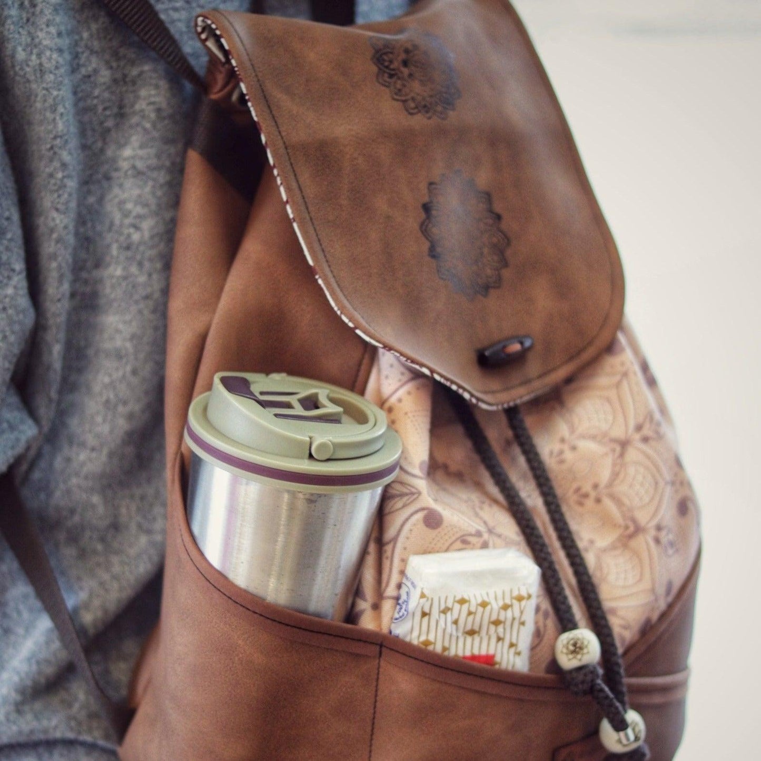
the braided brown cord at 571,555 how wide
I need it in centimetres. Answer: 0.7
Give me the range from the camera to the braided brown cord at 571,555. I need it in centimetres. Answer: 51.2
How big is the green mug lid along its longest side? I need it in centimetres. Answer: 8.4
